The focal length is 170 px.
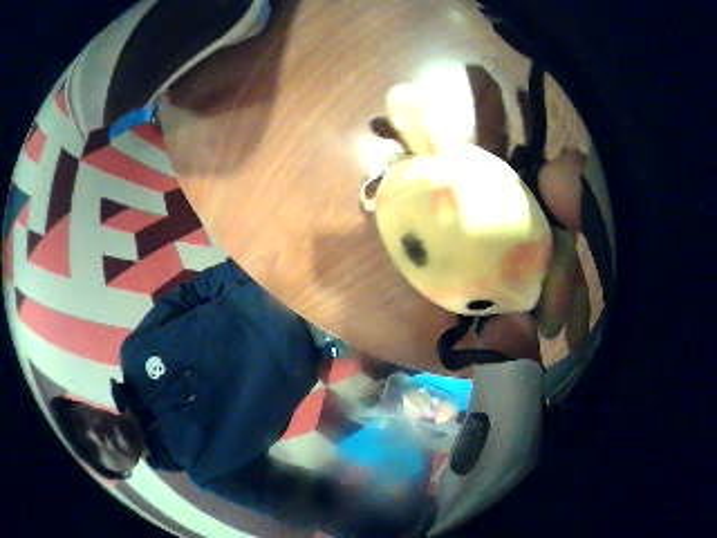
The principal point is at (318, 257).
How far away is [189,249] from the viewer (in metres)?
1.100

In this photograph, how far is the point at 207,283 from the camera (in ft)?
1.299
